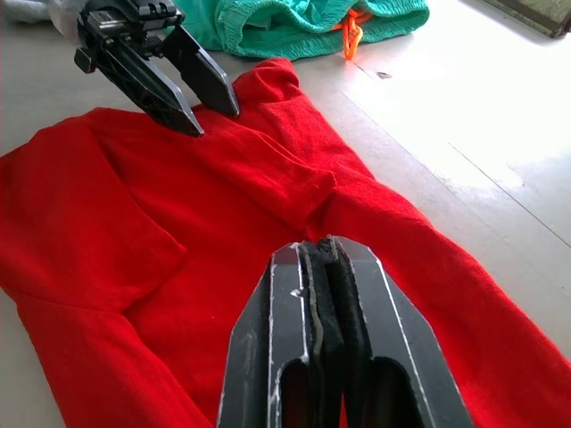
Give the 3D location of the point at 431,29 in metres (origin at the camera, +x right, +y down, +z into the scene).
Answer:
(0.168, -0.211, 0.397)

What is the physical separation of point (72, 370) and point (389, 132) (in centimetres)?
25.4

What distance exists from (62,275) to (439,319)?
187mm

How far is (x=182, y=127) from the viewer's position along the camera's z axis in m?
0.211

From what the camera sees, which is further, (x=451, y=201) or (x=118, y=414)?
(x=451, y=201)

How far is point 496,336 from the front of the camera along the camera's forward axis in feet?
0.527

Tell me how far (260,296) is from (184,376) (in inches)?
4.18

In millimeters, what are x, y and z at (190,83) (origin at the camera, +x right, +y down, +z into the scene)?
(-71, -97, 260)

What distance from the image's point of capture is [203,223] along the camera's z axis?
0.647 feet

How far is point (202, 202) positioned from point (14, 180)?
0.109 meters

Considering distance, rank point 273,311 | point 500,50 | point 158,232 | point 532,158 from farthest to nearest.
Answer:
point 500,50
point 532,158
point 158,232
point 273,311

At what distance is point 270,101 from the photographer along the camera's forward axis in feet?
0.847

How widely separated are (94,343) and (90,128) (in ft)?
0.467

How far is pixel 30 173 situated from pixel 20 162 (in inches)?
0.48

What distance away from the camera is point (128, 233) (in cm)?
18.6

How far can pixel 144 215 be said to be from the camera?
19.4cm

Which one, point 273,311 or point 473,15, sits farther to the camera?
point 473,15

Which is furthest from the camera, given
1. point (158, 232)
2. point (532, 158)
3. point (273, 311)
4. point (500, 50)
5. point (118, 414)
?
point (500, 50)

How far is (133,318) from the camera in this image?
165mm

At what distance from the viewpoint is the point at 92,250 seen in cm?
17.7

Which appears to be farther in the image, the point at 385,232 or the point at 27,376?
the point at 385,232

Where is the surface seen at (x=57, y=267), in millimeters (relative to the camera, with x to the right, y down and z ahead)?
(-112, 27, 169)

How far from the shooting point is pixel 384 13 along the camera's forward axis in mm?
349
